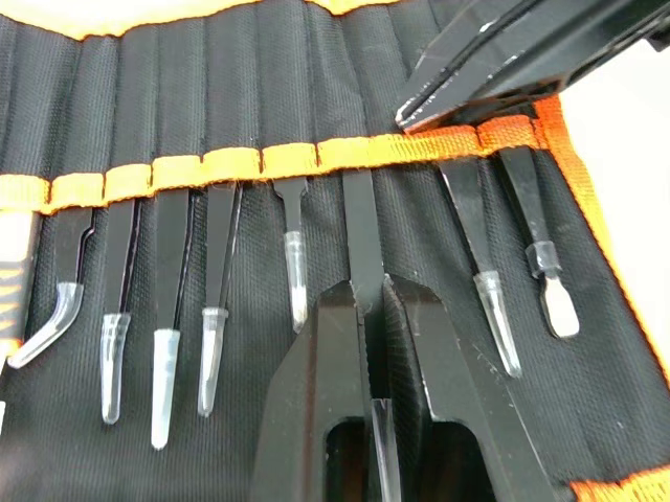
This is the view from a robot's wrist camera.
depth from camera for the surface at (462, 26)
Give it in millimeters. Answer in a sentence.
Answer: In camera coordinates, the surface at (462, 26) has a depth of 103 millimeters.
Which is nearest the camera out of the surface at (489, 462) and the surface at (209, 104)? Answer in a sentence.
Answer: From the camera's viewpoint, the closer of the surface at (489, 462) and the surface at (209, 104) is the surface at (489, 462).
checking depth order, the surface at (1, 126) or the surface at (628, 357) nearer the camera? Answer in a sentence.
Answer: Looking at the surface at (1, 126) and the surface at (628, 357), the camera sits closer to the surface at (628, 357).
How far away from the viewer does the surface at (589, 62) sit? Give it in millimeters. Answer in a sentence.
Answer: Relative to the camera, the surface at (589, 62) sits at a depth of 96 millimeters.
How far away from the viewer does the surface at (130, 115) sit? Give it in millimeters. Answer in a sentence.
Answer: The surface at (130, 115) appears at a camera distance of 126 millimeters.
